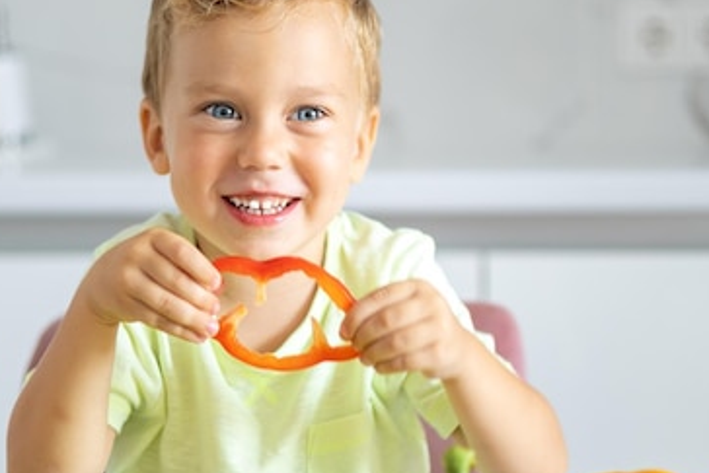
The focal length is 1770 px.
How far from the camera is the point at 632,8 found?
305cm

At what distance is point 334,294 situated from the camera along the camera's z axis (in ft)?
3.92

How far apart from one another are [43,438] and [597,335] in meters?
1.24

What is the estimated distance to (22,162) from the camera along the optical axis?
2690 millimetres

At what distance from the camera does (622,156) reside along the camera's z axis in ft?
9.30

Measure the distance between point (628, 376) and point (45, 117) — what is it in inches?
45.0

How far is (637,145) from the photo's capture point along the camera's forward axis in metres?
3.04

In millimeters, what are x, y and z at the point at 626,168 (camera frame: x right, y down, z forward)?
(382, -96, 2508)

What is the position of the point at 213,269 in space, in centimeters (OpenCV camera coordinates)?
(-10, 2, 121)

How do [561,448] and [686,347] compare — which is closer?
[561,448]

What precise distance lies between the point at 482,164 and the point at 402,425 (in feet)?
3.74

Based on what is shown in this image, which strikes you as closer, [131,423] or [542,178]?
[131,423]

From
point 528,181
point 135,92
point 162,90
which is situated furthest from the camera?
point 135,92

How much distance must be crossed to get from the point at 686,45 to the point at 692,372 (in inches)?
29.9

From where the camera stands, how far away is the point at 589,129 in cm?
305

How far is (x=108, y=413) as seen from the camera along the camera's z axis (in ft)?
4.88

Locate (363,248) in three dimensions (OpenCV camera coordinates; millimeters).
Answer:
(8, 11, 1601)

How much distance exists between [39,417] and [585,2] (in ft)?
6.08

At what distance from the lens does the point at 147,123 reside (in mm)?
1510

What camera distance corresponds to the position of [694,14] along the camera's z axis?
3.04m

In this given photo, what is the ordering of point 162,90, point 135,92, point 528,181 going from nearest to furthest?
point 162,90 < point 528,181 < point 135,92

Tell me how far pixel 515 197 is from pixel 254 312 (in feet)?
3.08

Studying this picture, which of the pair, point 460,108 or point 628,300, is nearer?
point 628,300
